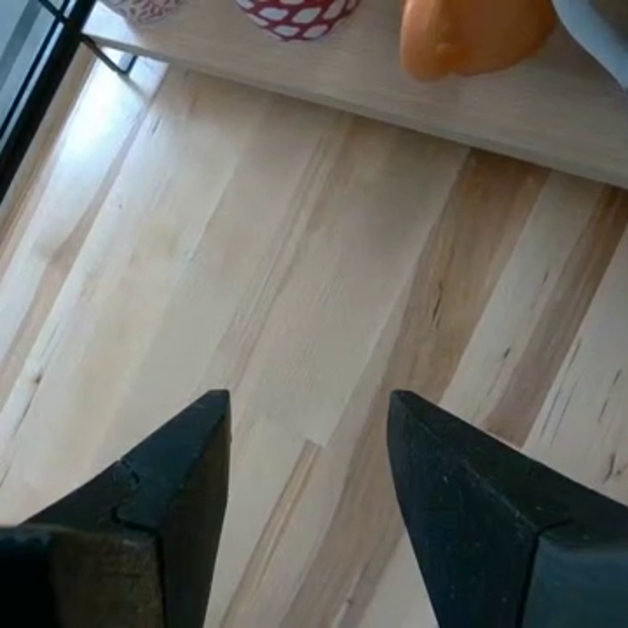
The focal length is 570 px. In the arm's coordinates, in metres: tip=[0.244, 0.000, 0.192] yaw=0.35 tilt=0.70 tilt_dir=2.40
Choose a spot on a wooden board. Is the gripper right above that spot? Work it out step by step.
Wooden board: at (543, 112)
Going straight down, the gripper lands at: (431, 450)
Offset right in the image: about 0.068 m
Offset up in the image: about 0.151 m
Image right, in the arm's axes = (cos(yaw), sin(yaw)) = (cos(0.35), sin(0.35)) = (0.939, 0.343)
Image up, in the arm's axes = (-sin(yaw), cos(yaw)) = (-0.343, 0.939)
Move = offset right * image right + offset up * image up = 0.068 * (0.939, 0.343) + 0.151 * (-0.343, 0.939) = (0.012, 0.165) m
New position = tip + move = (0.244, 0.000) + (0.012, 0.165) = (0.256, 0.165) m
Length of the move = sqrt(0.012^2 + 0.165^2) = 0.165 m
Lined up (within 0.02 m)? 0.165 >= 0.02, so no
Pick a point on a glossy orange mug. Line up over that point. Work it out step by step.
Glossy orange mug: at (464, 35)
Going straight down, the gripper lands at: (431, 450)
Offset right in the image: about 0.036 m
Offset up in the image: about 0.160 m
Image right, in the arm's axes = (cos(yaw), sin(yaw)) = (cos(0.35), sin(0.35)) = (0.939, 0.343)
Image up, in the arm's axes = (-sin(yaw), cos(yaw)) = (-0.343, 0.939)
Move = offset right * image right + offset up * image up = 0.036 * (0.939, 0.343) + 0.160 * (-0.343, 0.939) = (-0.021, 0.163) m
New position = tip + move = (0.244, 0.000) + (-0.021, 0.163) = (0.223, 0.163) m
Length of the move = sqrt((-0.021)^2 + 0.163^2) = 0.164 m
Already lined up (within 0.02 m)? 0.164 >= 0.02, so no
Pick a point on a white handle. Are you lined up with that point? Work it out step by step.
White handle: at (597, 35)
Going straight down, the gripper lands at: (431, 450)
Offset right in the image: about 0.082 m
Offset up in the image: about 0.146 m
Image right, in the arm's axes = (cos(yaw), sin(yaw)) = (cos(0.35), sin(0.35)) = (0.939, 0.343)
Image up, in the arm's axes = (-sin(yaw), cos(yaw)) = (-0.343, 0.939)
Move = offset right * image right + offset up * image up = 0.082 * (0.939, 0.343) + 0.146 * (-0.343, 0.939) = (0.027, 0.165) m
New position = tip + move = (0.244, 0.000) + (0.027, 0.165) = (0.271, 0.165) m
Length of the move = sqrt(0.027^2 + 0.165^2) = 0.167 m
Lined up (within 0.02 m)? 0.167 >= 0.02, so no
